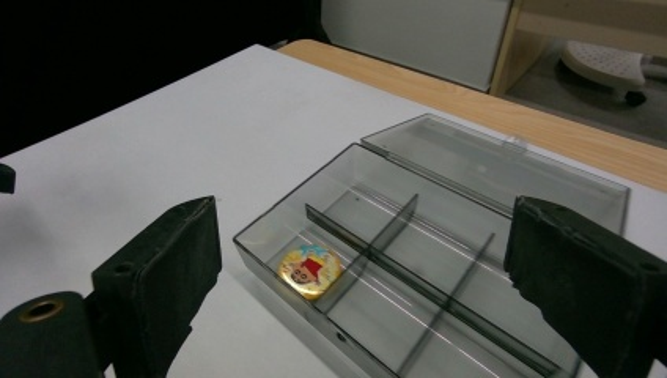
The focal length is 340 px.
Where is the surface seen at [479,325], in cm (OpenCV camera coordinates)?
(8.6, 8.1, 20.1)

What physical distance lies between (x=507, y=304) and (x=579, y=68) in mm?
1702

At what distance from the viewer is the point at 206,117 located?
0.399 metres

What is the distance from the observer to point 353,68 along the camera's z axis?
0.502 meters

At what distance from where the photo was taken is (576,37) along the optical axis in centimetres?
114.1

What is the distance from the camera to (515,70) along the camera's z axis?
1.445 meters

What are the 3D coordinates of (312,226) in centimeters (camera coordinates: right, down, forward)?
(-1.6, 2.9, 26.8)

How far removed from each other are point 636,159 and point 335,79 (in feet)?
1.086

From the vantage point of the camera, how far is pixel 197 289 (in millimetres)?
81

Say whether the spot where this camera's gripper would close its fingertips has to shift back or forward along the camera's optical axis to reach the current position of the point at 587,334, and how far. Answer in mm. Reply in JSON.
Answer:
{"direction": "back", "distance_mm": 41}

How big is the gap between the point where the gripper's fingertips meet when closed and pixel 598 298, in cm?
6.5

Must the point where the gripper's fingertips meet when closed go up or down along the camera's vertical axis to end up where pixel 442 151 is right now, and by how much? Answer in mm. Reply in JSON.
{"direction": "up", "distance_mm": 41}

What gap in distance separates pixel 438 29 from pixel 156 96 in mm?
1197

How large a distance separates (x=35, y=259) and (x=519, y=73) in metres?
1.766

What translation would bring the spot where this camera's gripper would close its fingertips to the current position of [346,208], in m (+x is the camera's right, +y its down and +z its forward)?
(0.003, 0.010, 0.169)

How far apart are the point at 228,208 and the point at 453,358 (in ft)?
0.666

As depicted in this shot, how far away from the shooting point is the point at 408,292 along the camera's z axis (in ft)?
0.735

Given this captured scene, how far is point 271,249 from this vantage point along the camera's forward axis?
0.248 metres

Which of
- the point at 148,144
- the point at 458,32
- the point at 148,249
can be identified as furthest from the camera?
the point at 458,32

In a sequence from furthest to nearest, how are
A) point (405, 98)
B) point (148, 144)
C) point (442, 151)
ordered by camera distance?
1. point (405, 98)
2. point (148, 144)
3. point (442, 151)

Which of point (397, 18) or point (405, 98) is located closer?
point (405, 98)

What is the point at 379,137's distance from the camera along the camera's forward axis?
28.9 centimetres

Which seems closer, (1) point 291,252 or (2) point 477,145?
(1) point 291,252

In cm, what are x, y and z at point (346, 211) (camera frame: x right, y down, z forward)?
(1.1, 1.9, 27.9)

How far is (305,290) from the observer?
0.740 feet

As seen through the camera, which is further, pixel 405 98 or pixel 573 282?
pixel 405 98

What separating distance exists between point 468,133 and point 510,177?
65 mm
